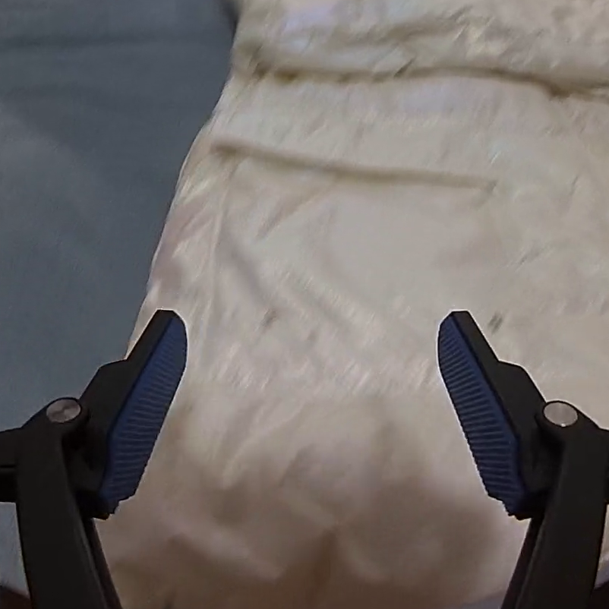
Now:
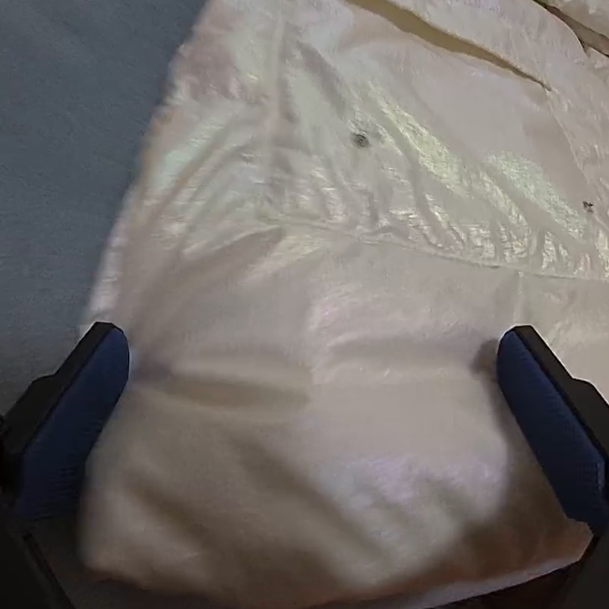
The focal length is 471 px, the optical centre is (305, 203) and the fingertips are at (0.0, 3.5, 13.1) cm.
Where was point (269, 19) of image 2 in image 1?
[212, 215]
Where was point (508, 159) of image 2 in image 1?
[418, 297]
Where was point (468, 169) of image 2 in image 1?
[369, 320]
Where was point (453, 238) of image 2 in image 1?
[336, 382]
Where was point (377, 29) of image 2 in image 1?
[304, 193]
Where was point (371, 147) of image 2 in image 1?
[279, 321]
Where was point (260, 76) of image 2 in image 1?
[201, 275]
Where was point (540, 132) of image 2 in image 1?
[468, 250]
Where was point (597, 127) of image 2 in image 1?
[550, 208]
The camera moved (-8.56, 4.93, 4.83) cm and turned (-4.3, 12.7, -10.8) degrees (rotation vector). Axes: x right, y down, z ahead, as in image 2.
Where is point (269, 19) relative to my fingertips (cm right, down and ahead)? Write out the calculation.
Same point in image 1: (212, 215)
Lens distortion: small
With the camera's turn undone = (212, 215) rotated by (4.3, -12.7, 10.8) degrees = (100, 150)
Parallax in x = 100 - 269 = -169 px
Pixels from centre = 100 - 305 = -205 px
Depth = (focal length * move right - pixels from centre * move ahead) / parallax = (471 * (-8.56) - (-205) * 4.83) / (-169) = (-4031.76 - (-990.15)) / (-169) = -3041.61 / (-169) = 18.0 cm
Right of the camera: about -1.5 cm
Down from the camera: about -7.4 cm
From the fingertips = (right, down, depth) - fingertips = (-1.5, -7.4, 18.0) - (0.0, 3.5, 13.1) = (-1.5, -10.9, 4.9) cm
Is that point where the fingertips would close? no
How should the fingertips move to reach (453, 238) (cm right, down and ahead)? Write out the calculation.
Same point in image 1: (336, 382)
Lens distortion: small
With the camera's turn undone = (336, 382) rotated by (4.3, -12.7, 10.8) degrees = (201, 338)
Parallax in x = 201 - 453 = -252 px
Pixels from centre = 201 - 305 = -104 px
Depth = (focal length * move right - pixels from centre * move ahead) / parallax = (471 * (-8.56) - (-104) * 4.83) / (-252) = (-4031.76 - (-502.32)) / (-252) = -3529.44 / (-252) = 14.0 cm
Right of the camera: about 4.6 cm
Down from the camera: about 1.1 cm
From the fingertips = (right, down, depth) - fingertips = (4.6, 1.1, 14.0) - (0.0, 3.5, 13.1) = (4.6, -2.4, 0.9) cm
Is that point where the fingertips would close? no
